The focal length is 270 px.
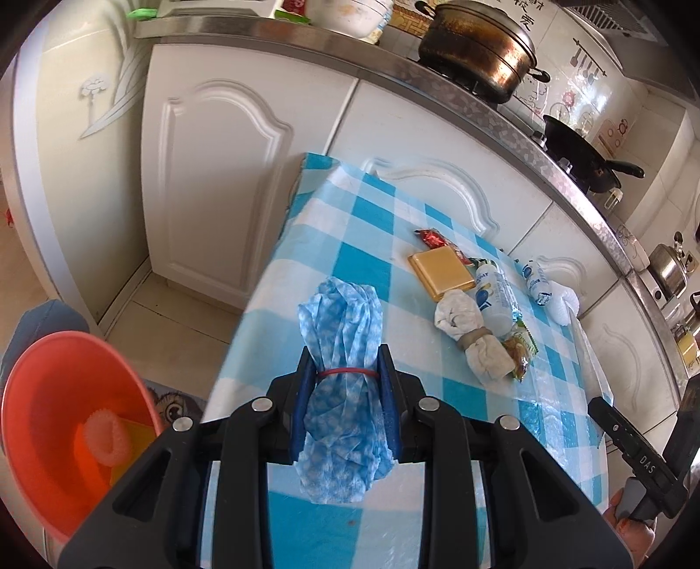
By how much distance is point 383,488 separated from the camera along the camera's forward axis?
12.8cm

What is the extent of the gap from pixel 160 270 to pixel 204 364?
0.305 m

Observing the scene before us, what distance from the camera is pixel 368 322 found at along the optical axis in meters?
0.112

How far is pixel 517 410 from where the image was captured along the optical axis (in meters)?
0.212

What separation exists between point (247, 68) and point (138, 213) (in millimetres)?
545

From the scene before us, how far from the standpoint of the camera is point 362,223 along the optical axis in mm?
303

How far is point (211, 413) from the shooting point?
0.414ft

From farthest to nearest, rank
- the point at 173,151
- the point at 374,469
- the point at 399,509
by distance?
the point at 173,151, the point at 399,509, the point at 374,469

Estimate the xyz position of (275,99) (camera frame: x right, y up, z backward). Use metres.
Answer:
(-0.110, 0.293, -0.336)

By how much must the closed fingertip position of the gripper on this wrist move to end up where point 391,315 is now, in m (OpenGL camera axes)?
(0.039, 0.009, -0.096)

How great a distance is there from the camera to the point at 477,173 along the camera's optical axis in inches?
15.11

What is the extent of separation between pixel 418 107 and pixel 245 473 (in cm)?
43.6

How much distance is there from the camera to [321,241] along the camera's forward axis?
25.2cm

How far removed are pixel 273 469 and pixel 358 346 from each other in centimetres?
8.7

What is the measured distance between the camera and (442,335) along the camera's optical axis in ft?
0.778

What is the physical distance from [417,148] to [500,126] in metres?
0.142

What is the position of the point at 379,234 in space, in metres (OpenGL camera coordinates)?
(0.038, 0.059, -0.302)

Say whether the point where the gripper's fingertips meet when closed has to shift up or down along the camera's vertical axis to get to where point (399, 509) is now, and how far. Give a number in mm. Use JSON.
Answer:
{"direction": "down", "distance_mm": 104}

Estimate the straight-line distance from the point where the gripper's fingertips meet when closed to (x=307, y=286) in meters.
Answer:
0.091

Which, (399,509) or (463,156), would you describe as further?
(463,156)

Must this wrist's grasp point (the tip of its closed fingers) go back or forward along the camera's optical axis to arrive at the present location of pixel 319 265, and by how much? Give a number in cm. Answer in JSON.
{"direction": "forward", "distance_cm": 9.9}

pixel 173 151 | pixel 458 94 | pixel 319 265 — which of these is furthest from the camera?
pixel 173 151

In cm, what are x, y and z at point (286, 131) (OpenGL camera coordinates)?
(-9.7, 24.9, -37.6)

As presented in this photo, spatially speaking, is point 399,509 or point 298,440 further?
point 399,509

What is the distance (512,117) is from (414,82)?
702mm

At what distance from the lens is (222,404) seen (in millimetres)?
130
